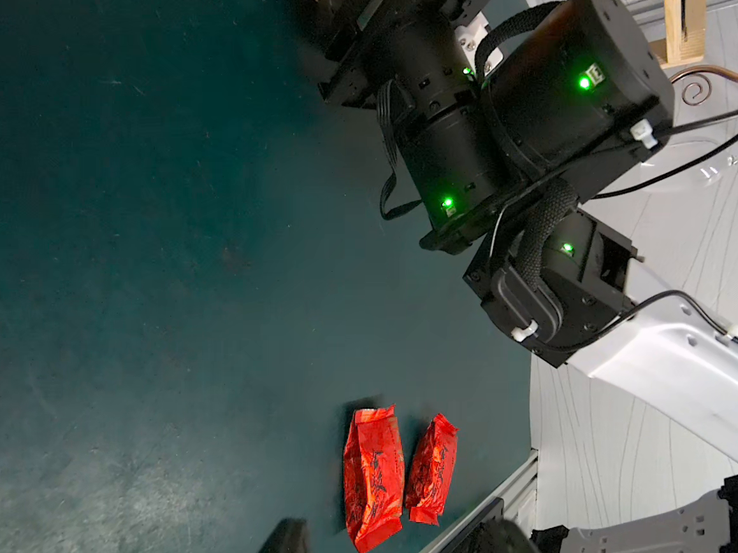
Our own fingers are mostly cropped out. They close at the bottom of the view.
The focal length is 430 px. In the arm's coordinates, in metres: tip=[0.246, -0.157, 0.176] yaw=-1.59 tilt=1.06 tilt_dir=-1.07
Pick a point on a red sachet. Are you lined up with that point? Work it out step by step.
Red sachet: at (374, 464)
Going straight down, the gripper lands at: (76, 423)
Gap right in the image ≈ 0.187 m
Gap up in the image ≈ -0.073 m
Image right, in the arm's axes = (cos(yaw), sin(yaw)) = (cos(-1.59), sin(-1.59)) = (-0.019, -1.000)
Image up, in the arm's axes = (-sin(yaw), cos(yaw)) = (1.000, -0.019)
Move = gap right × image right + gap up × image up = 0.187 × (-0.019, -1.000) + (-0.073) × (1.000, -0.019) = (-0.077, -0.186) m
Target = tip + move = (0.246, -0.157) + (-0.077, -0.186) = (0.169, -0.343) m
Distance to move = √((-0.077)² + (-0.186)²) = 0.201 m
Lined up (within 0.02 m)? 0.201 ≥ 0.02, so no
